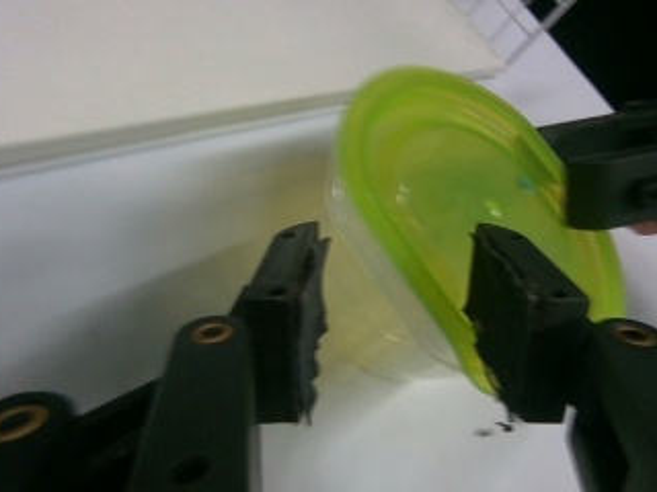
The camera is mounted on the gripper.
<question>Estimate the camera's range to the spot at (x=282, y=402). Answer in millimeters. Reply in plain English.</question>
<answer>It's roughly 83mm from the lens.</answer>
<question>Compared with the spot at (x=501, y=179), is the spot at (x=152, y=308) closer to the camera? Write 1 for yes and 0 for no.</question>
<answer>1</answer>
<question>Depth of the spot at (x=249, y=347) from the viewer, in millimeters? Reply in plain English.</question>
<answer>About 73mm from the camera.</answer>
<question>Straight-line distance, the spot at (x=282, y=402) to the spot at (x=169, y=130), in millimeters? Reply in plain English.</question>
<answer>Somewhere around 110mm.</answer>
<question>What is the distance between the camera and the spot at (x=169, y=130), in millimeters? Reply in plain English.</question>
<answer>Its depth is about 156mm.</answer>
